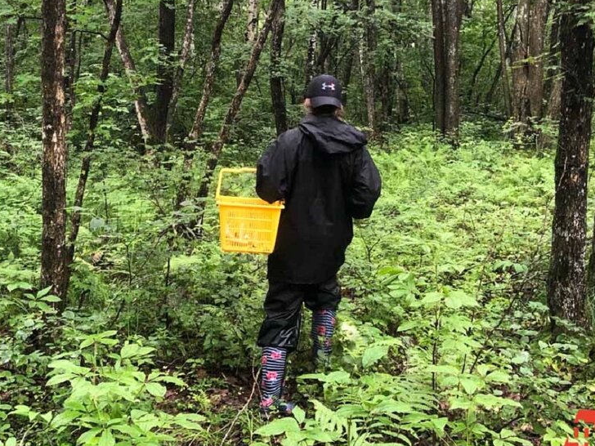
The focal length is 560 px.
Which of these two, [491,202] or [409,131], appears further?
[409,131]

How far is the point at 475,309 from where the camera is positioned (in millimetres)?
5391

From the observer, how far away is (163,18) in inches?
473

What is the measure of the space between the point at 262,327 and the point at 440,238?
3326 millimetres

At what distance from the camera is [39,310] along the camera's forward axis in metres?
4.31

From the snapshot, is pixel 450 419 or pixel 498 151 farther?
pixel 498 151

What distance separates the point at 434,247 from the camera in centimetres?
686

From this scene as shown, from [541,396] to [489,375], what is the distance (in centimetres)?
78

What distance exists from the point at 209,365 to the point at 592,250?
14.2ft

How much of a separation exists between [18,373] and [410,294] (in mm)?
2708

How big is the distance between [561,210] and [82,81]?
4.50 m

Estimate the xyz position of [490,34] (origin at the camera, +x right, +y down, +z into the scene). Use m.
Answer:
(9.39, -9.27, 28.76)

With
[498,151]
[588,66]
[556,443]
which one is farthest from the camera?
[498,151]

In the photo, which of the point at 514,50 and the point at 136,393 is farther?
the point at 514,50

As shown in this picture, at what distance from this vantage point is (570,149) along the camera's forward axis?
4806 mm

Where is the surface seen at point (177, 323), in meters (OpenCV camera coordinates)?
(-1.07, 0.90, 4.90)

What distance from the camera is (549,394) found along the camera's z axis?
3726 mm

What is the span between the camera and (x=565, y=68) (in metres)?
4.67

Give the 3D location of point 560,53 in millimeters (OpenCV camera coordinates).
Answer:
(2166, -1413, 4935)

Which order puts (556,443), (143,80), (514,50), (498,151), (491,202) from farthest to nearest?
(514,50)
(498,151)
(491,202)
(143,80)
(556,443)

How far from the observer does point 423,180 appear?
11.8 meters

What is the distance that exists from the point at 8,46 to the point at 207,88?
35.6ft

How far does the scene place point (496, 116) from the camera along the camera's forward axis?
23264 millimetres
